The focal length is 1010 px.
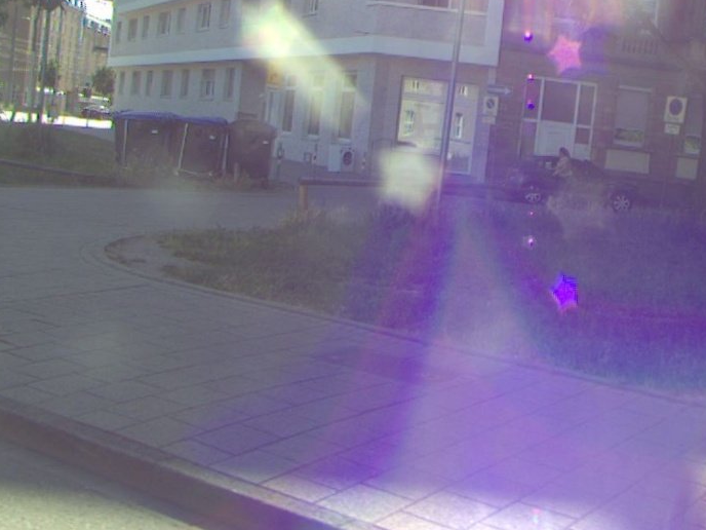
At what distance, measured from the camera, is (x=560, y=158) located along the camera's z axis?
3211cm

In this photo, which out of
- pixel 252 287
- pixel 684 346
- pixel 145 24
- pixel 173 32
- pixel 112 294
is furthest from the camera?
pixel 145 24

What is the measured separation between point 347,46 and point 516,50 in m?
5.97

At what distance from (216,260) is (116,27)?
59906mm

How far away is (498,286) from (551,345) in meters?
2.98

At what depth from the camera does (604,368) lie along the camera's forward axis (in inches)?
258

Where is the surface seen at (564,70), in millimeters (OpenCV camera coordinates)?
(6785, -5983, 31618)

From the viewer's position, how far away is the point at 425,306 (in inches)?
316

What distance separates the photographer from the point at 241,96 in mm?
45563

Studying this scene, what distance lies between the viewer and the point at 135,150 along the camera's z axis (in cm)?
2162

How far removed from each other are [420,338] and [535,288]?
3162 mm

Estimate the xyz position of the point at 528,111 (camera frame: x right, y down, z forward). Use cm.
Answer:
(569, -475, 3208)

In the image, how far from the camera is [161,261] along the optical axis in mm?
10127

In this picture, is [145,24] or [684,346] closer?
[684,346]

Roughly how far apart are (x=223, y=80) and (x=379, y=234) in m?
35.7

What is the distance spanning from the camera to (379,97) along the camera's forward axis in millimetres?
33363

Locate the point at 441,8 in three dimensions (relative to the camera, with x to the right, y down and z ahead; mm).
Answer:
(3284, -9119, 37020)

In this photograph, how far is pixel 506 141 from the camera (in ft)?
105

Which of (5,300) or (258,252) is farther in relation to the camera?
(258,252)

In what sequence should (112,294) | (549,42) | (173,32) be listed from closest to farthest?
(112,294) < (549,42) < (173,32)

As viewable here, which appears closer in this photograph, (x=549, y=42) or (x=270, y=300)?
(x=270, y=300)

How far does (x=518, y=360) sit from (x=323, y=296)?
2.12m

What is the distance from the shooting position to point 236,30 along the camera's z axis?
148ft
